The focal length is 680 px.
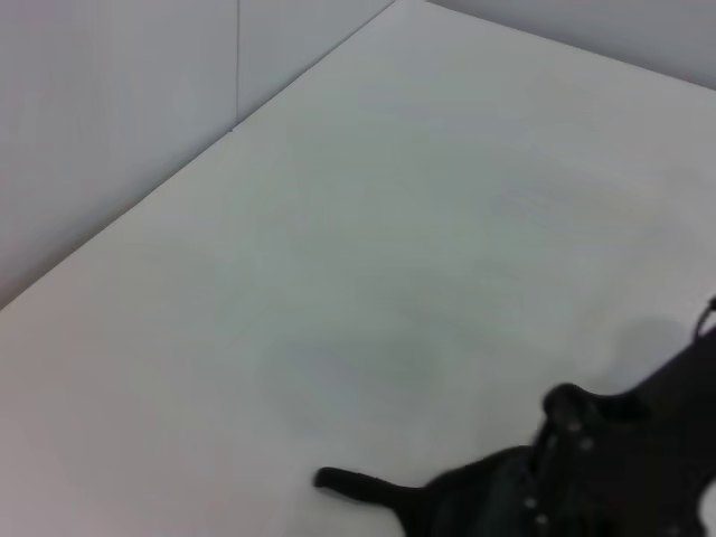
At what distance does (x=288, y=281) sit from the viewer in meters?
0.463

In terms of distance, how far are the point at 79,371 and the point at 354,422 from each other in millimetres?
158

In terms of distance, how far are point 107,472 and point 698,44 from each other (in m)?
0.728

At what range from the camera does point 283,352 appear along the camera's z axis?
1.369 feet

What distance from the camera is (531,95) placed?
69.9cm

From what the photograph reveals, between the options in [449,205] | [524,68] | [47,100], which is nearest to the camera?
[47,100]

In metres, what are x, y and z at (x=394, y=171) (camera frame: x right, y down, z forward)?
(0.037, -0.084, 0.571)

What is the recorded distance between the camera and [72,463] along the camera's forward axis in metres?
0.349

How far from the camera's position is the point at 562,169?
0.607m

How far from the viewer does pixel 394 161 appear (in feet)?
1.909

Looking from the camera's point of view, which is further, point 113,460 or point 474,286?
point 474,286

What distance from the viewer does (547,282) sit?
0.495 metres

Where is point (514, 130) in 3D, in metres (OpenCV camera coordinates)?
(0.154, -0.134, 0.645)

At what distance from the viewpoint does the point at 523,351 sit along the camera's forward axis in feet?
1.458

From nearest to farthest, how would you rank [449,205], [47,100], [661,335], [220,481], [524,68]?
1. [220,481]
2. [47,100]
3. [661,335]
4. [449,205]
5. [524,68]

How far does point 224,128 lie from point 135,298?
20.9 cm

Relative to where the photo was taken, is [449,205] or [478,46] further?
[478,46]

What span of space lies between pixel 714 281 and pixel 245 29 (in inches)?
16.30

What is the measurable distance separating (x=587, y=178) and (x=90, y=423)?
449 millimetres

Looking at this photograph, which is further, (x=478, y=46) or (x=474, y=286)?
(x=478, y=46)

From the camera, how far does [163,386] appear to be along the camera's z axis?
39.0 cm

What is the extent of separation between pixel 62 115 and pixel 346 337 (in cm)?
22.0

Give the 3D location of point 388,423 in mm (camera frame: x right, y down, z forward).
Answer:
(22, 87, 391)
